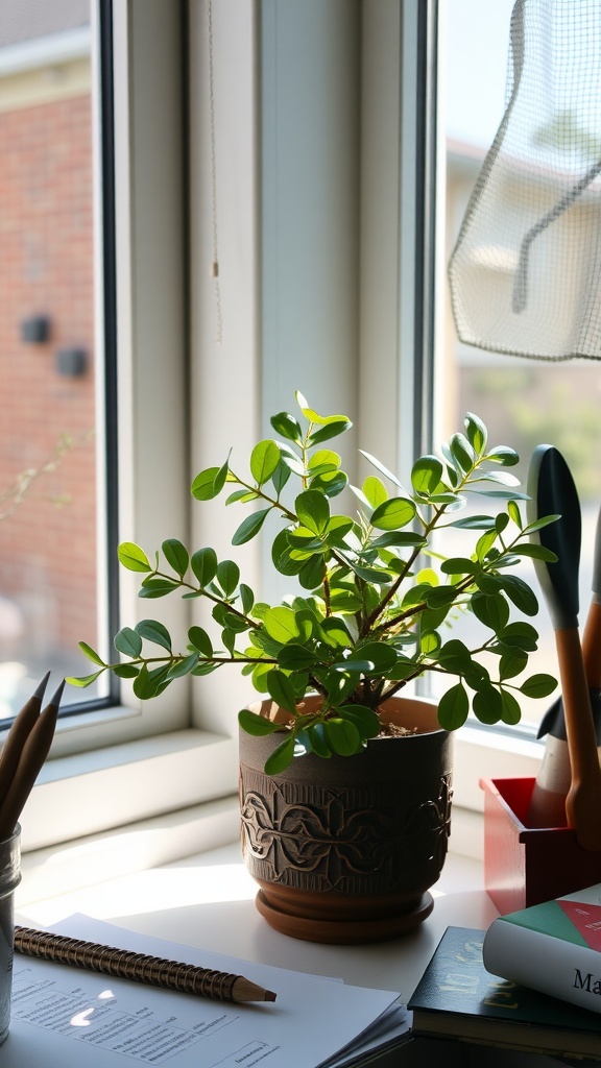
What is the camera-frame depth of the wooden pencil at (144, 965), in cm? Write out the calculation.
Edge pixels: (13, 937), (275, 1000)
Physical span across the line of sight ≈ 18.8 cm
Span in the image = sqrt((275 - 13)^2 + (1000 - 937)^2) = 269 px
Focal length ≈ 1080 px
Depth = focal length * physical span / span in the image = 1080 * 18.8 / 269 = 75.5 cm
